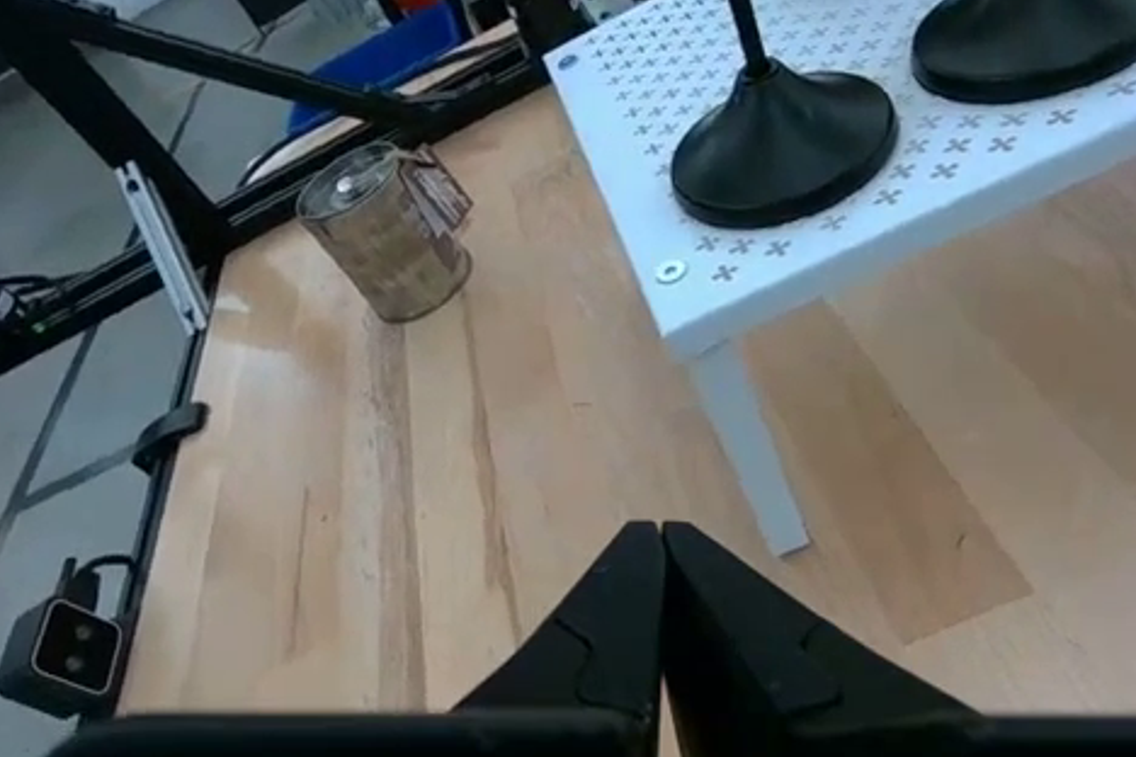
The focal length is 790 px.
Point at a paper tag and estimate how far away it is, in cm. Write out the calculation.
Position in the image: (435, 190)
Edges: (413, 151), (458, 226)
Size in pixels = sqrt((458 - 413)^2 + (226 - 151)^2) = 87 px
True size ≈ 5.3 cm
Depth = focal length * true size / size in pixels = 790 * 5.3 / 87 = 48.1 cm
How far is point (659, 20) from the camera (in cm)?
34.2
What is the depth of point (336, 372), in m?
0.53
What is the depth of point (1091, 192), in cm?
36.3
